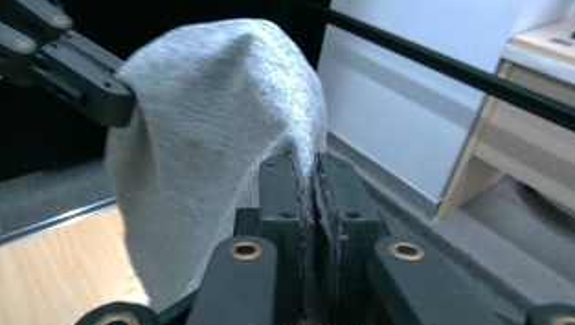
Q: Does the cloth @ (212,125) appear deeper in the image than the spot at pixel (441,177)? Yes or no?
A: No
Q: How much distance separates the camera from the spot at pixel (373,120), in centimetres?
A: 169.0 centimetres
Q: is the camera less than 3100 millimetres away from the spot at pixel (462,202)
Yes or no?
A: Yes
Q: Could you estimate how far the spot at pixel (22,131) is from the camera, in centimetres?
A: 134.7 centimetres
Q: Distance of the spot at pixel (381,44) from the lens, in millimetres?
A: 1181 millimetres
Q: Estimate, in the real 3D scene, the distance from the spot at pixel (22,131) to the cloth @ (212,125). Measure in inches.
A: 59.7 inches
